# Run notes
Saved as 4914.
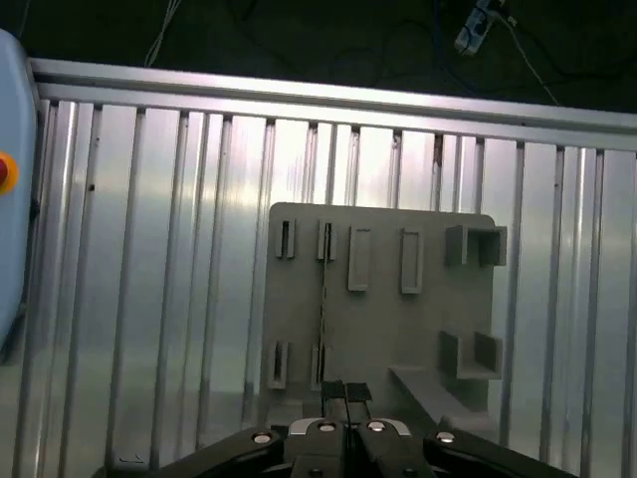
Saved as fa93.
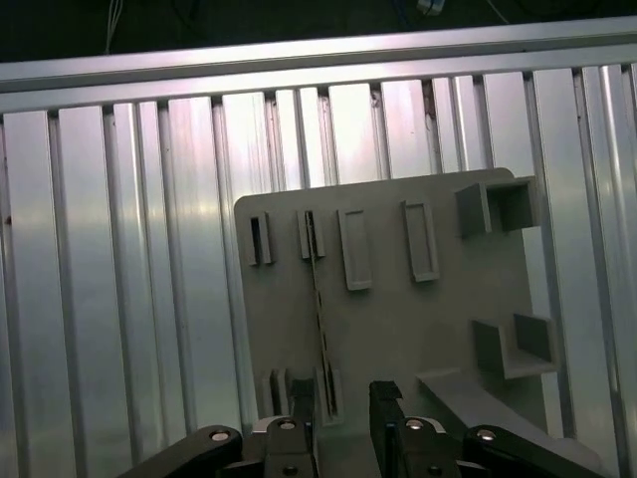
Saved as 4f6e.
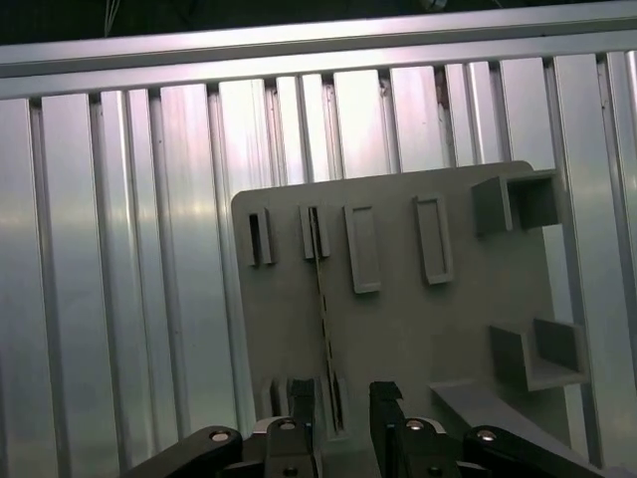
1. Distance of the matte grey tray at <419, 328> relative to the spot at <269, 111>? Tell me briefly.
Roughly 179 mm.
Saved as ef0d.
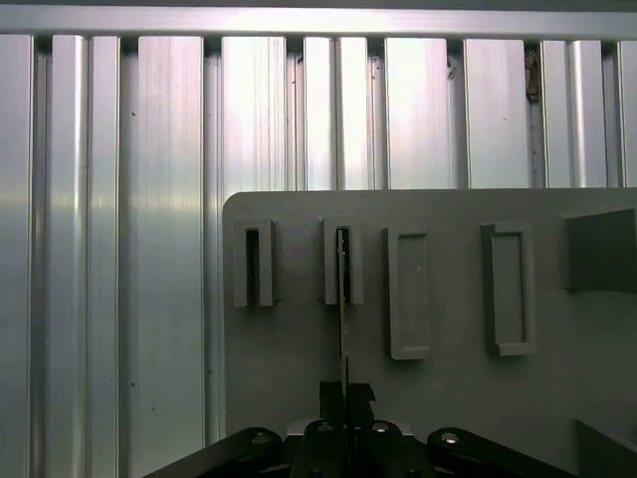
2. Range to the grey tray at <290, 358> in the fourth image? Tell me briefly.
Roughly 178 mm.
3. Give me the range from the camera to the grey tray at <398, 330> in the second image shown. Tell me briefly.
281 mm, roughly.
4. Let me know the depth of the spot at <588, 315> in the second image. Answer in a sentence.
The camera is 296 mm from the spot at <588, 315> in the second image.
